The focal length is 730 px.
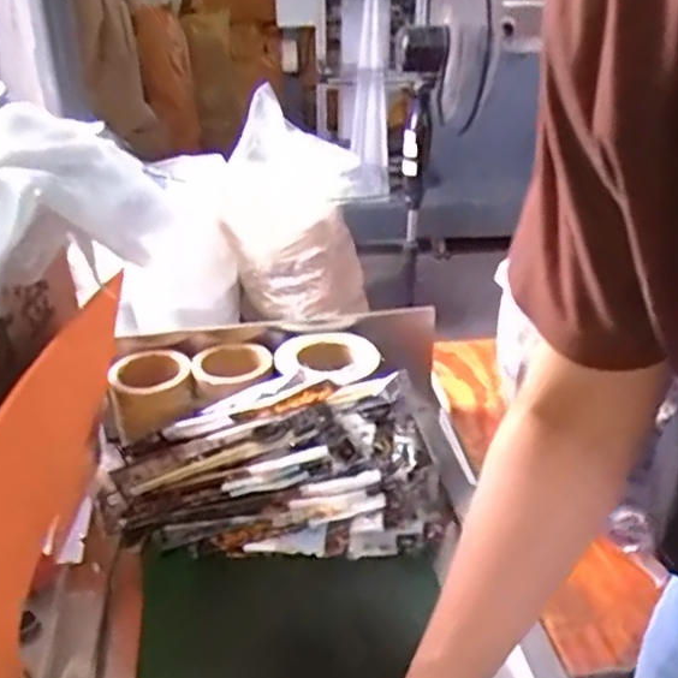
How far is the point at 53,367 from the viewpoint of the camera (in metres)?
0.581

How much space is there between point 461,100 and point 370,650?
146.1cm

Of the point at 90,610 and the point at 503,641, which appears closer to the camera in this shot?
the point at 503,641

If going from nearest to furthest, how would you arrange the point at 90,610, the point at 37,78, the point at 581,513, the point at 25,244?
the point at 581,513 < the point at 25,244 < the point at 90,610 < the point at 37,78

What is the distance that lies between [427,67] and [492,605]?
5.429 ft

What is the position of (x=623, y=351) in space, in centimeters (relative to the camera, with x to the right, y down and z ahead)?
(13.9, 0.6, 36.0)

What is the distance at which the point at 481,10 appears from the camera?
184.8 centimetres

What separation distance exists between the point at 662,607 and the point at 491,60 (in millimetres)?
1540

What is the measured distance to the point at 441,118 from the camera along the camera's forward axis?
1.936 metres

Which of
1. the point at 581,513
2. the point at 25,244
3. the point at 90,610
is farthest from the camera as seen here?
the point at 90,610

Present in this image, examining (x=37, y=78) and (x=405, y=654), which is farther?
(x=37, y=78)

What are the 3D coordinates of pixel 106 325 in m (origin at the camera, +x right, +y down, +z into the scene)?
(-0.234, -0.014, 0.731)

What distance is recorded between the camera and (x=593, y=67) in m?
0.278

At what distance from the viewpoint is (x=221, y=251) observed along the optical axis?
2249mm

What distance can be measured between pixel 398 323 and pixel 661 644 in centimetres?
55.4

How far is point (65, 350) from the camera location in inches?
24.60

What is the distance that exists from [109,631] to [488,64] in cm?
158.2

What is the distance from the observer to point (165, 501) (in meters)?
0.772

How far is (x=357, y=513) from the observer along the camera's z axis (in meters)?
0.779

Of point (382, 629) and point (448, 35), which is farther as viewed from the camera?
point (448, 35)

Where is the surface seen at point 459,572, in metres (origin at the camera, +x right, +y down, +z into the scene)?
(0.075, 0.145, 0.451)

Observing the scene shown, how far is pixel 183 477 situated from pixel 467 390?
1.422 feet

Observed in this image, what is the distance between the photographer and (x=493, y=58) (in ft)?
6.045
